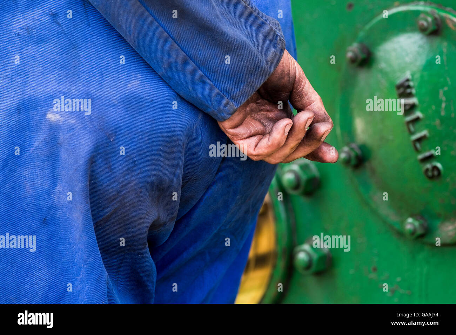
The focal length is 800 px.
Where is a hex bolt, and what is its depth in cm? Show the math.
Pixel: (299, 177)
Edge pixels: (280, 176), (319, 178)
Span in pixels = √((319 - 280)² + (178 - 176)²) = 39 px
Real span ≈ 6.0 cm
Depth = focal length · real span / span in pixels = 800 · 6.0 / 39 = 123.1 cm
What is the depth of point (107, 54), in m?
0.789
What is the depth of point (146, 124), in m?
0.792
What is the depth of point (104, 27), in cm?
79.2
